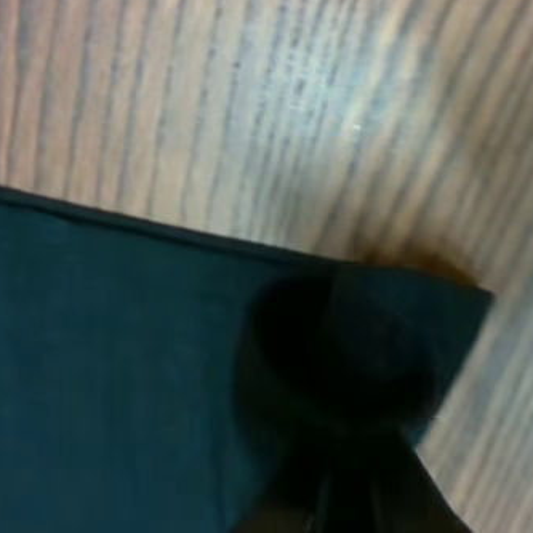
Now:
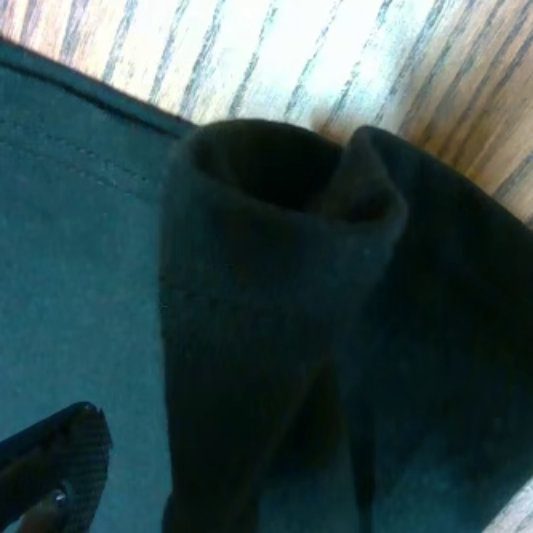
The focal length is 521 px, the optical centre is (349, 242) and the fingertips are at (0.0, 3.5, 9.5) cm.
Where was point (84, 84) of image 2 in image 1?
[50, 204]
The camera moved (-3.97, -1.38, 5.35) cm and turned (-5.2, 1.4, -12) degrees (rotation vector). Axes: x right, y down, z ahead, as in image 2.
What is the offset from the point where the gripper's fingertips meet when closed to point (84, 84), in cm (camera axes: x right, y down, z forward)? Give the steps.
Match in image 1: (50, 204)
Lens distortion: small
With the camera's turn undone = (50, 204) rotated by (5.2, -1.4, 12) degrees = (48, 90)
Shift in x = 48 − 84 = -36 px
Pixels from centre = 48 − 349 = -301 px
Depth = (focal length × move right − pixels from centre × move ahead) / shift = (521 × (-3.97) − (-301) × 5.35) / (-36) = (-2068.37 − (-1610.35)) / (-36) = -458.02 / (-36) = 12.7 cm
Right of the camera = (x − centre x) × depth / focal length = (84 − 349) × 12.7 / 521 = -6.5 cm
Down from the camera = (y − centre y) × depth / focal length = (84 − 242) × 12.7 / 521 = -3.9 cm
Offset = (right, down, depth) − fingertips = (-6.5, -3.9, 12.7) − (0.0, 3.5, 9.5) = (-6.5, -7.4, 3.2) cm
If I closed now, would that point be between the fingertips? no
